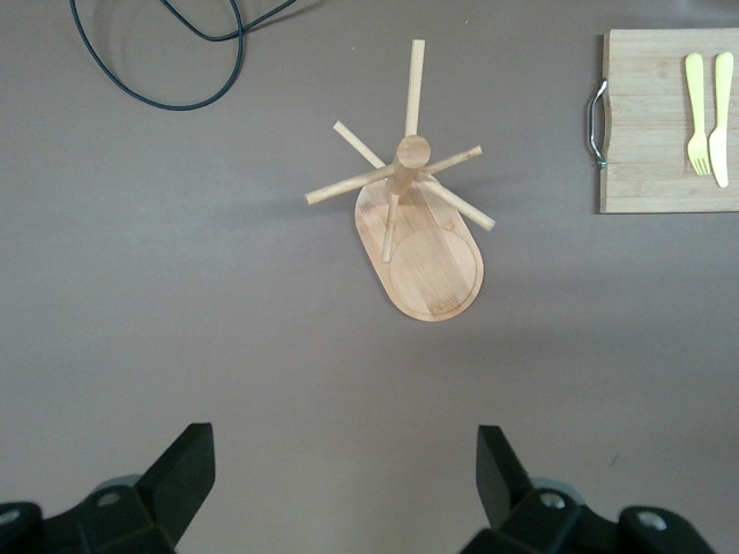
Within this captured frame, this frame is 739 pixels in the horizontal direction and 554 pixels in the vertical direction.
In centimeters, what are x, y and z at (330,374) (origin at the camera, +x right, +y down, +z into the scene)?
(-5.9, 13.0, 62.8)

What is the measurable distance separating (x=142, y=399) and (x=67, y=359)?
0.117 metres

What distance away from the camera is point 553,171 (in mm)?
612

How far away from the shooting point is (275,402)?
2.064ft

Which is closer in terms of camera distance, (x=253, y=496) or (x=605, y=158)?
(x=605, y=158)

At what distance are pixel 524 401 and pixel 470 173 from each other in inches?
12.99

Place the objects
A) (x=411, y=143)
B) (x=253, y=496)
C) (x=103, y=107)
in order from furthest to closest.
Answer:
(x=253, y=496)
(x=103, y=107)
(x=411, y=143)

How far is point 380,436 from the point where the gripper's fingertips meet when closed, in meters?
0.499

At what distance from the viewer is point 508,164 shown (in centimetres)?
61.0

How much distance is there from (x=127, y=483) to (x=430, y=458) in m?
0.581

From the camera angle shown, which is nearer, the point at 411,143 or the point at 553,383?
the point at 411,143

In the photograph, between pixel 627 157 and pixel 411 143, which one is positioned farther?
pixel 627 157

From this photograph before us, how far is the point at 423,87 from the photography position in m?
0.600

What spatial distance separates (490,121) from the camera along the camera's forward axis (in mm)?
605

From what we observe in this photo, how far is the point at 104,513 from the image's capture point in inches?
3.98

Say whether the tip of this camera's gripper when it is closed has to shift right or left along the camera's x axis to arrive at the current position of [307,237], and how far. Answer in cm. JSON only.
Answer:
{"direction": "left", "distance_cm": 7.9}

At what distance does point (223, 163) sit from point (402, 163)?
0.366 metres

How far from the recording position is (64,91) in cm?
58.8

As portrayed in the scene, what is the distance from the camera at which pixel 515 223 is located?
2.023 ft

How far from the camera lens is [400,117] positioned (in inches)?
23.71

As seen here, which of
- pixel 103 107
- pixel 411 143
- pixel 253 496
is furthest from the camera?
pixel 253 496

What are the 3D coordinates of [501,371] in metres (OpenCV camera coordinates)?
(0.182, 0.126, 0.633)

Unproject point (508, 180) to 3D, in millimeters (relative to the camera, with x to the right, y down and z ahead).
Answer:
(186, -139, 612)

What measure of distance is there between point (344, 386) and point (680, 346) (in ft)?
1.587

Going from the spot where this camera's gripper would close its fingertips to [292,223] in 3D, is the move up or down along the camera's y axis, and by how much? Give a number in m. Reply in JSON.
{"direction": "up", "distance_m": 0.142}

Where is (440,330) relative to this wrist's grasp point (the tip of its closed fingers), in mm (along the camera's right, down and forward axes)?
(104, 6, 462)

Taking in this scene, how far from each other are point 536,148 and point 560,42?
0.144 m
